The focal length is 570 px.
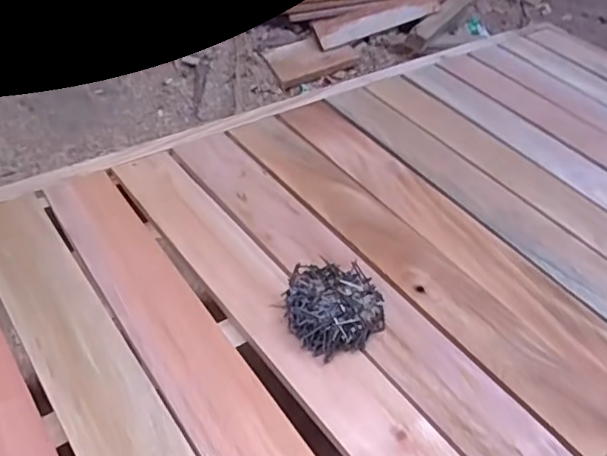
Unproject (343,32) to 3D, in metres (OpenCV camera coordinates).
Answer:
(0.107, -0.523, 1.526)

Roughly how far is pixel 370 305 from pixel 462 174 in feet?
0.92

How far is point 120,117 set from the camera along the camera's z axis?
1329 mm

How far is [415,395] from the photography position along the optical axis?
1.557ft

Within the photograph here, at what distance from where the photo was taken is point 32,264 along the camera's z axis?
0.54 meters

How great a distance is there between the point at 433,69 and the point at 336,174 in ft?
1.12

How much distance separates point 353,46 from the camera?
1588mm

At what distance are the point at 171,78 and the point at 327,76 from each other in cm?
41.2

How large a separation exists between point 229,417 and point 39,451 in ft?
0.45

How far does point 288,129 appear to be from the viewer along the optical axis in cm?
73.6

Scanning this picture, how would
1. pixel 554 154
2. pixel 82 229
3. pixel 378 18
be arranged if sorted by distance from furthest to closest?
1. pixel 378 18
2. pixel 554 154
3. pixel 82 229

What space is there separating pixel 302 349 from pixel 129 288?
170 millimetres

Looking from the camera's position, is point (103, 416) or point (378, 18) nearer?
point (103, 416)

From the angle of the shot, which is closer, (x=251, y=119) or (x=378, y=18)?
(x=251, y=119)

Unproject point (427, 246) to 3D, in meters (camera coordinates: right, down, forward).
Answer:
(0.132, 0.020, 0.605)

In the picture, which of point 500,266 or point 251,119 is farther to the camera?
point 251,119

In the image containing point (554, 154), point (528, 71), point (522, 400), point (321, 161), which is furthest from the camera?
point (528, 71)

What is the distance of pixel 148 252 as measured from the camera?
0.56 metres

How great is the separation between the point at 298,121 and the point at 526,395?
0.43m

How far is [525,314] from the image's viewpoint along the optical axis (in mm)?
548

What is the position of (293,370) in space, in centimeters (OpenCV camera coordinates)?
(-0.9, 11.9, 47.6)

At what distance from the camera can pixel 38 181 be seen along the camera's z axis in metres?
0.63

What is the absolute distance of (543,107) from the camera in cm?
85.9
